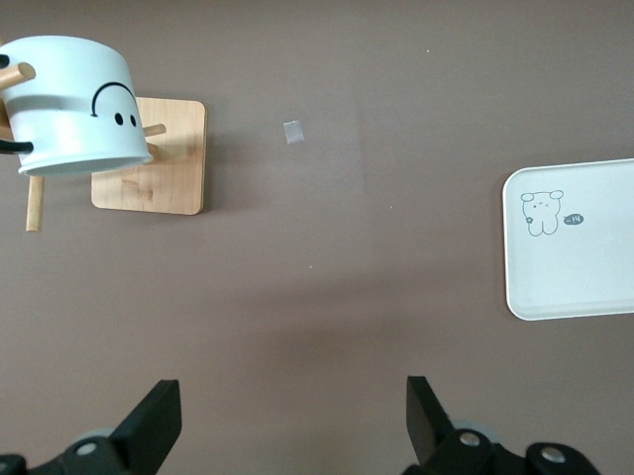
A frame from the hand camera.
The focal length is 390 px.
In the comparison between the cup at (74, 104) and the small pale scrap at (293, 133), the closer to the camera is the cup.
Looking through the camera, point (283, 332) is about 22.6 inches away.
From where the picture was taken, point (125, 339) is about 22.9 inches away.
